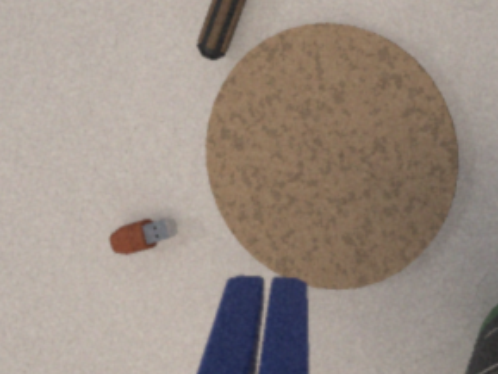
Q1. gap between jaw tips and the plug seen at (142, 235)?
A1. About 6.4 inches

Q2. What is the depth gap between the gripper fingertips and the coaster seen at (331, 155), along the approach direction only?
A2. About 4.5 inches

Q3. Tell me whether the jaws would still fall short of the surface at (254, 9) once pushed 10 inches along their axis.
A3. Nope

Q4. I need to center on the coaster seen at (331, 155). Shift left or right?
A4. Right

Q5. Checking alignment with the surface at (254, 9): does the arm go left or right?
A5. Left

